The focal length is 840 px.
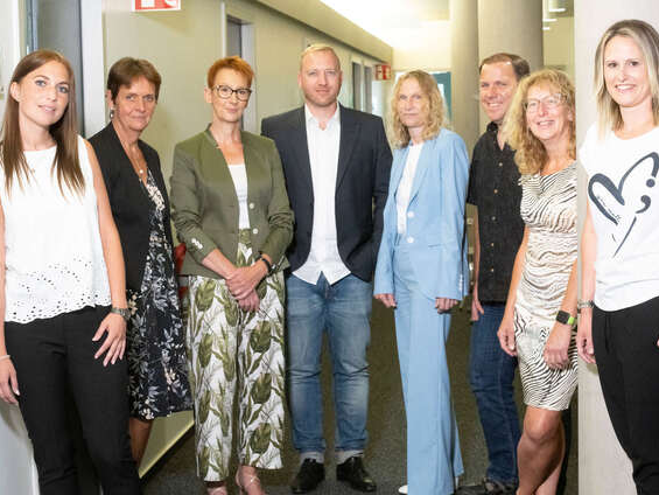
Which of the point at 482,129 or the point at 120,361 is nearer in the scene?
the point at 120,361

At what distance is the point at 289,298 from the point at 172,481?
3.70 ft

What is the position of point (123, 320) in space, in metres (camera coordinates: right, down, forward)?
(-0.72, 0.26, 2.97)

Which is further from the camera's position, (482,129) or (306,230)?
(482,129)

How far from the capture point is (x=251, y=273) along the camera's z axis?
12.0ft

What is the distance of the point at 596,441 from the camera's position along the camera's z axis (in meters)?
2.91

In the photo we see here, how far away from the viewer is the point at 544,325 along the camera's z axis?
3.17 meters

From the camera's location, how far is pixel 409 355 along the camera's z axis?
3735 millimetres

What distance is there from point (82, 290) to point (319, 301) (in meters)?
1.47

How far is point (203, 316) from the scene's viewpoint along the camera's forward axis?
367 centimetres

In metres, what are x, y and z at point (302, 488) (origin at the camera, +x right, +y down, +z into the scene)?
(-0.13, 1.15, 4.03)

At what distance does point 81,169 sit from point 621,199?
1.76 meters

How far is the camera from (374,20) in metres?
17.6

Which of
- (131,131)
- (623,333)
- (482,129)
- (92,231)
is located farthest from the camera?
(482,129)

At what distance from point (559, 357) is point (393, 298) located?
936 mm

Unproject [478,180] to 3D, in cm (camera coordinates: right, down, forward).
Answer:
(67, -30, 378)

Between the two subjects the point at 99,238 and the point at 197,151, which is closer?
the point at 99,238

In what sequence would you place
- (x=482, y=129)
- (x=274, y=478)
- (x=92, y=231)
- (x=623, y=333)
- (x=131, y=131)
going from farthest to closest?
(x=482, y=129) → (x=274, y=478) → (x=131, y=131) → (x=92, y=231) → (x=623, y=333)

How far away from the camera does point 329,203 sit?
13.2ft

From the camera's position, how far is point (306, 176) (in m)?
4.04

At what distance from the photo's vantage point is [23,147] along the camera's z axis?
280cm

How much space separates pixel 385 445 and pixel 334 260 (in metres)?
1.30

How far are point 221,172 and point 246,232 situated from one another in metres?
0.29
